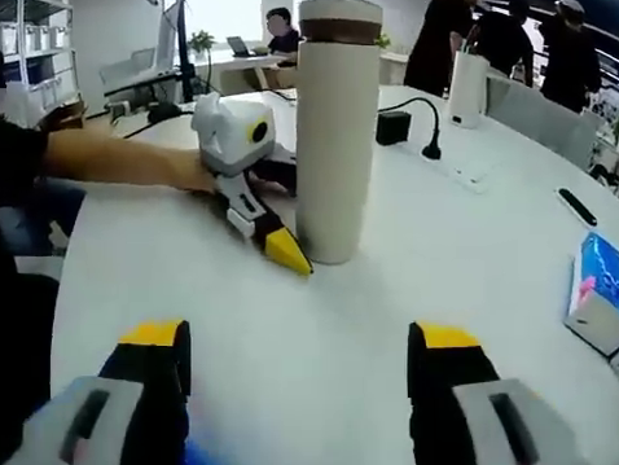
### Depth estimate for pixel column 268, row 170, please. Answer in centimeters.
roughly 31.6 cm

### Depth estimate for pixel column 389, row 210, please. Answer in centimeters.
roughly 33.3 cm

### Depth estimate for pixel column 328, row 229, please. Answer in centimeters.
roughly 23.8 cm

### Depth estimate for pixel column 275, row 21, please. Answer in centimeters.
roughly 206.5 cm

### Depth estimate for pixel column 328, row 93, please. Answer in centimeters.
roughly 16.4 cm

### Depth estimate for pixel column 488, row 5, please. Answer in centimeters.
roughly 330.4 cm

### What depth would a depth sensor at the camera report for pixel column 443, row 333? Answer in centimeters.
roughly 9.3 cm

